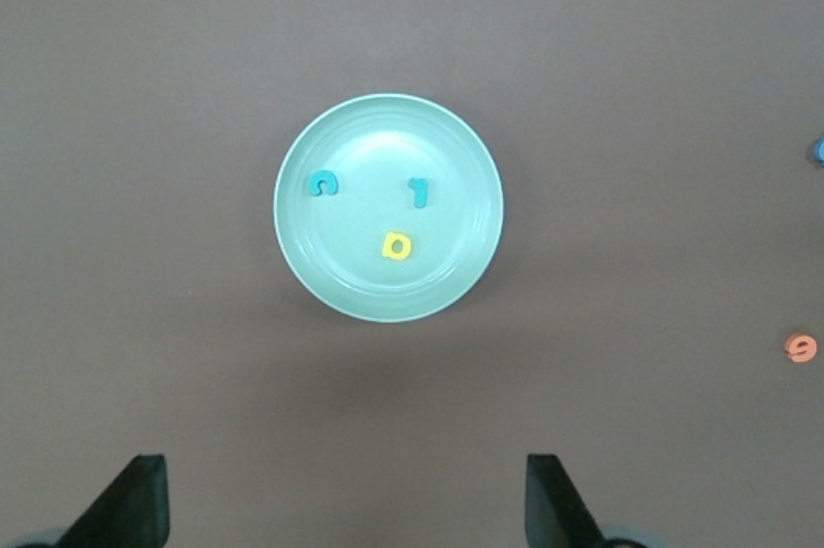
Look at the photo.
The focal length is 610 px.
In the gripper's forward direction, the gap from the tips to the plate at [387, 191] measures 15.0 in.
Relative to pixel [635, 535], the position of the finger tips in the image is higher.
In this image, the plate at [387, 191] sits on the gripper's right.
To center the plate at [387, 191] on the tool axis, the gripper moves 0.4 in right and 2.8 in up.
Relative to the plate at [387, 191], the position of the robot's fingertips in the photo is lower.
